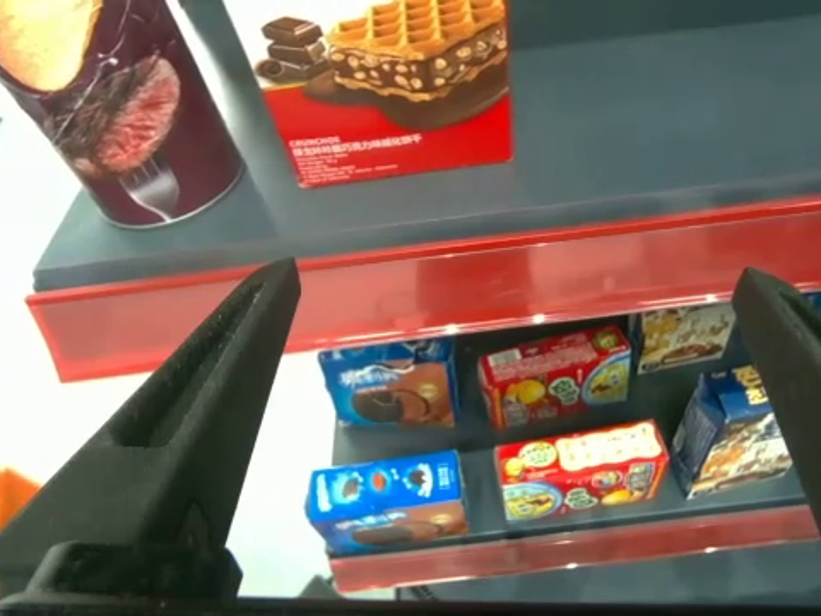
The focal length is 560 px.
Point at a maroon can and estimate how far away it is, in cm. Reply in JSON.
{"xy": [89, 59], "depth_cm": 17.4}
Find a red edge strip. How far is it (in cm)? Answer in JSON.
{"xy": [695, 536], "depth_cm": 49.6}
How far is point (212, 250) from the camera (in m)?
0.208
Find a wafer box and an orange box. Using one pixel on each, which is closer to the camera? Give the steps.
Wafer box: at (378, 74), depth ~ 19.5 cm
Orange box: at (580, 471), depth ~ 45.0 cm
Comparison: 19.5 < 45.0
Closer to the camera: wafer box
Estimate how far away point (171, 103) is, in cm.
19.6
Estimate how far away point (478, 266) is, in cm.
20.8
